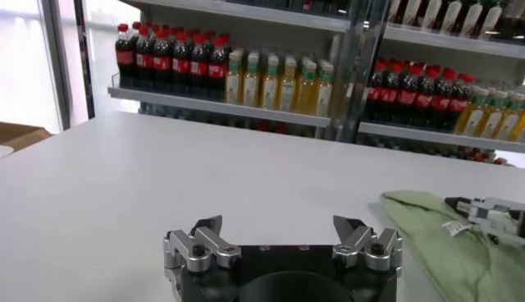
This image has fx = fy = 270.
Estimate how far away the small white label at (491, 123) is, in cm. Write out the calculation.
Real span ~ 10.2 cm
Endpoints: (485, 137), (497, 113)
Span in the image = sqrt((497 - 485)**2 + (137 - 113)**2) = 27 px
Depth = focal length * real span / span in the image = 270 * 10.2 / 27 = 102.0 cm
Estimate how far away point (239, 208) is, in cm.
35.4
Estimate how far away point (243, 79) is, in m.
1.070
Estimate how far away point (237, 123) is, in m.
1.312
